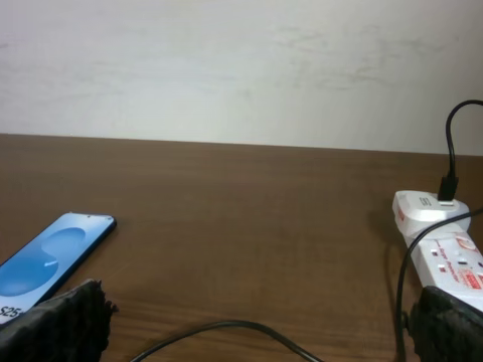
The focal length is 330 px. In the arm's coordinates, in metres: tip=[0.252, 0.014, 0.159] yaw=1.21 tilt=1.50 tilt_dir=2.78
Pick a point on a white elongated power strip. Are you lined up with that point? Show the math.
White elongated power strip: at (452, 265)
Spot straight below the gripper: below the picture
Offset right in the picture ≈ 0.180 m
Offset up in the picture ≈ 0.166 m
Picture right, in the arm's axes = (cos(yaw), sin(yaw)) = (cos(1.21), sin(1.21)) = (0.353, 0.936)
Picture up, in the arm's axes = (-sin(yaw), cos(yaw)) = (-0.936, 0.353)
Move = offset right × picture right + offset up × picture up = 0.180 × (0.353, 0.936) + 0.166 × (-0.936, 0.353) = (-0.092, 0.227) m
New position = tip + move = (0.252, 0.014) + (-0.092, 0.227) = (0.160, 0.241) m
Distance to move = √((-0.092)² + 0.227²) = 0.245 m
Lined up (within 0.02 m)? 0.245 ≥ 0.02, so no
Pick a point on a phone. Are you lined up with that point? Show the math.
Phone: at (25, 281)
Spot straight below the gripper: below the picture
Offset right in the picture ≈ -0.231 m
Offset up in the picture ≈ 0.160 m
Picture right, in the arm's axes = (cos(yaw), sin(yaw)) = (cos(1.21), sin(1.21)) = (0.353, 0.936)
Picture up, in the arm's axes = (-sin(yaw), cos(yaw)) = (-0.936, 0.353)
Move = offset right × picture right + offset up × picture up = -0.231 × (0.353, 0.936) + 0.160 × (-0.936, 0.353) = (-0.231, -0.160) m
New position = tip + move = (0.252, 0.014) + (-0.231, -0.160) = (0.021, -0.146) m
Distance to move = √((-0.231)² + (-0.160)²) = 0.281 m
Lined up (within 0.02 m)? 0.281 ≥ 0.02, so no
